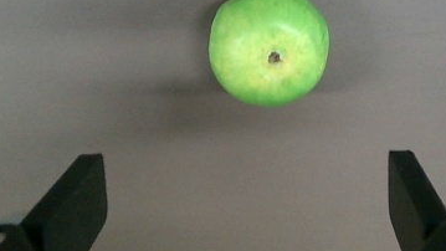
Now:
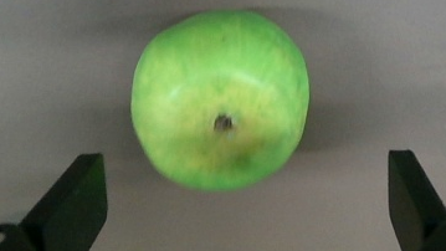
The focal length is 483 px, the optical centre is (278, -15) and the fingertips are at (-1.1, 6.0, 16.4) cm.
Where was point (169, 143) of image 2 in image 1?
[239, 70]
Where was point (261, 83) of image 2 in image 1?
[299, 32]
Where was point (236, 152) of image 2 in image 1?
[282, 76]
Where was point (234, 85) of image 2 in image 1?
[282, 32]
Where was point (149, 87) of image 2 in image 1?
[226, 33]
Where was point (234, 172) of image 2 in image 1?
[280, 90]
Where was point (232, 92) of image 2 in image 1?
[281, 37]
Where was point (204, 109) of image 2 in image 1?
[262, 48]
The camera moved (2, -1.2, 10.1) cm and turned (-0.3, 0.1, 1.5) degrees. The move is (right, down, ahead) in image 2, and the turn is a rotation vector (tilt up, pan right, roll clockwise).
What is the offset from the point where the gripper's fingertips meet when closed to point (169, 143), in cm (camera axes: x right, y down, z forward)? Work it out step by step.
Match in image 1: (239, 70)
Lens distortion: small
Corrected for the turn = (239, 70) rotated by (0.3, -0.1, -1.5) degrees = (240, 68)
Shift in y = 68 - 143 = -75 px
Pixels from centre = 68 - (-15) = 83 px
Depth = (focal length · move down - pixels from centre · move ahead) / shift = (483 · (-1.2) - 83 · 10.1) / (-75) = (-579.6 - 838.3) / (-75) = -1417.9 / (-75) = 18.9 cm
Right of the camera = (x - centre x) · depth / focal length = (169 - 278) · 18.9 / 483 = -4.3 cm
Down from the camera = (y - centre y) · depth / focal length = (143 - (-15)) · 18.9 / 483 = 6.2 cm
From the fingertips = (right, down, depth) - fingertips = (-4.3, 6.2, 18.9) - (-1.1, 6.0, 16.4) = (-3.2, 0.2, 2.5) cm
Between the fingers? no
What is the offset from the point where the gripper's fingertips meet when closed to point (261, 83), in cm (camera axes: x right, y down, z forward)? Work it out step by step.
Match in image 1: (299, 32)
Lens distortion: small
Corrected for the turn = (299, 32) rotated by (0.3, -0.1, -1.5) degrees = (299, 29)
Shift in y = 29 - 83 = -54 px
Pixels from centre = 29 - (-15) = 44 px
Depth = (focal length · move down - pixels from centre · move ahead) / shift = (483 · (-1.2) - 44 · 10.1) / (-54) = (-579.6 - 444.4) / (-54) = -1024 / (-54) = 19.0 cm
Right of the camera = (x - centre x) · depth / focal length = (261 - 278) · 19.0 / 483 = -0.7 cm
Down from the camera = (y - centre y) · depth / focal length = (83 - (-15)) · 19.0 / 483 = 3.9 cm
From the fingertips = (right, down, depth) - fingertips = (-0.7, 3.9, 19.0) - (-1.1, 6.0, 16.4) = (0.4, -2.1, 2.6) cm
Between the fingers? no
